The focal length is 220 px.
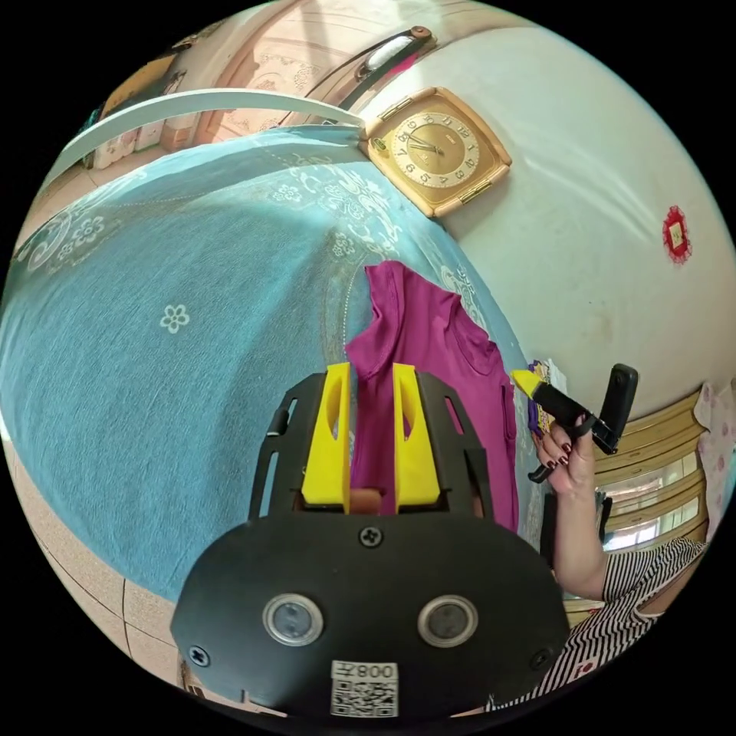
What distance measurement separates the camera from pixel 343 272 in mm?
268

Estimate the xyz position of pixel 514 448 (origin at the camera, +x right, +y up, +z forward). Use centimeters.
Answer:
(40.1, -20.8, 51.1)

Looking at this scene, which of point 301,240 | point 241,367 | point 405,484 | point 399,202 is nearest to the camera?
point 405,484

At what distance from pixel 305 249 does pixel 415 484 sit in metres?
0.271

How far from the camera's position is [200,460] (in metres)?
0.113

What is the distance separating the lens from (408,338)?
0.316m

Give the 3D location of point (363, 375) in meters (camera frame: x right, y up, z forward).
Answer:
(-0.009, 0.000, 0.232)

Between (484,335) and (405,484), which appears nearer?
(405,484)

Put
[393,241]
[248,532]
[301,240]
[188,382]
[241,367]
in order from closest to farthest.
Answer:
[248,532] < [188,382] < [241,367] < [301,240] < [393,241]

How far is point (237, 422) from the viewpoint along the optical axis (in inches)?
5.49

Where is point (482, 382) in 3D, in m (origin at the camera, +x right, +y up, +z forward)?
(0.264, -0.017, 0.478)

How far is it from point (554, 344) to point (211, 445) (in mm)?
1319

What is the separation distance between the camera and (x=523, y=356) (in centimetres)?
94.2

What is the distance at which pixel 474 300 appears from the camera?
62.0 centimetres

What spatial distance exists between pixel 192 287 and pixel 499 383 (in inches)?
27.67

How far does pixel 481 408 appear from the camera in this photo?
0.439 m

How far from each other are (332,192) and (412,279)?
223mm

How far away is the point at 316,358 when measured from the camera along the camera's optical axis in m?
0.204

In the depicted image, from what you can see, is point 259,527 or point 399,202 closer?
point 259,527

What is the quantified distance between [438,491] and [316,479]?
4.1 centimetres

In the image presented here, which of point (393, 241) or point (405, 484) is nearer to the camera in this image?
point (405, 484)

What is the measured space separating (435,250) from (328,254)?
40.8cm

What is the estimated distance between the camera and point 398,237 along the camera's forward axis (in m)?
0.412
